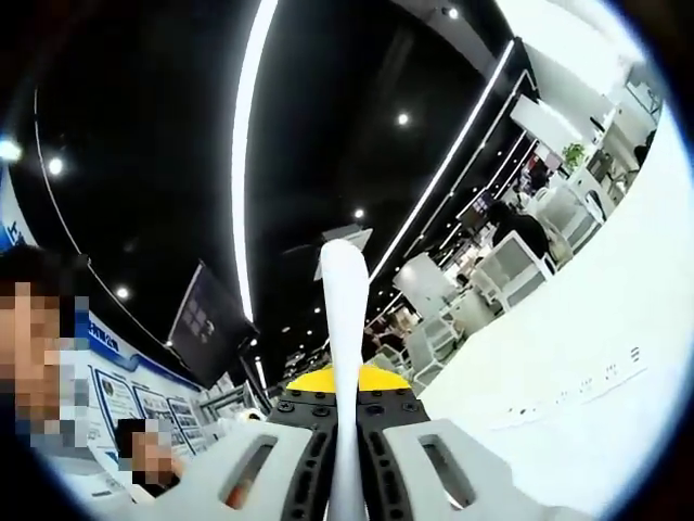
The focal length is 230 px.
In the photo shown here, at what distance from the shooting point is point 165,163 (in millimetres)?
1400

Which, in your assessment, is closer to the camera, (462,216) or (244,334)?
(244,334)

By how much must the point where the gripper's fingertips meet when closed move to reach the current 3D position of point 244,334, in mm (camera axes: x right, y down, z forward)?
(-392, 207, 625)

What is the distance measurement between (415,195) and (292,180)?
2.706m

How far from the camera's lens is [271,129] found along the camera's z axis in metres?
1.900

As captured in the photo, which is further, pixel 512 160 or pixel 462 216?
pixel 512 160

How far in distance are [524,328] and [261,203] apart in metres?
2.685

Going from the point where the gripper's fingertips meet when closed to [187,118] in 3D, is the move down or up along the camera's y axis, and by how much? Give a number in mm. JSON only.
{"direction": "up", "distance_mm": 1280}

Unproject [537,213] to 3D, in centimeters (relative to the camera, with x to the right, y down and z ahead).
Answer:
(164.5, -43.8, 143.6)

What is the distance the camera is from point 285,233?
310.9cm

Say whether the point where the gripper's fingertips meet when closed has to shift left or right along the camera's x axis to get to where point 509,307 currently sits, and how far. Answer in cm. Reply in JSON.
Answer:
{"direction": "right", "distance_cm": 129.2}

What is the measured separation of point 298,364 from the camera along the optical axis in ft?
19.504

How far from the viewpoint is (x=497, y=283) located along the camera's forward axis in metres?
1.572

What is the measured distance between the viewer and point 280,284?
382.4 cm

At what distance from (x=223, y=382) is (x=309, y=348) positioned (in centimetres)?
261.7

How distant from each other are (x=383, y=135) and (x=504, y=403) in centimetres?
320.3

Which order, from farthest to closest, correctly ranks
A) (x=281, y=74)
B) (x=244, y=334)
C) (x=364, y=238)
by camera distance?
(x=364, y=238), (x=281, y=74), (x=244, y=334)

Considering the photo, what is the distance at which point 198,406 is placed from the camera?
339.3 centimetres

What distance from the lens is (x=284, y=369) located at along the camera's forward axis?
5736 mm

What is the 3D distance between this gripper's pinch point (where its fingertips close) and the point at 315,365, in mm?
6475

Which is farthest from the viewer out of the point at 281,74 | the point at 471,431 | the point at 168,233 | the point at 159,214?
the point at 168,233

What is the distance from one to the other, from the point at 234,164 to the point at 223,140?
0.477m

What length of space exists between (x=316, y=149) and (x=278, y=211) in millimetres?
909

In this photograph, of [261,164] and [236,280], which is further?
[236,280]

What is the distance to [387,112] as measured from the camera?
8.186ft

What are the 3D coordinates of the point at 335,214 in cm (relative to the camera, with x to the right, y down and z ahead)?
(-18.4, -75.2, 342.2)

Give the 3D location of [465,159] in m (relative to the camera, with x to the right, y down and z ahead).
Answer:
(2.710, -2.404, 4.338)
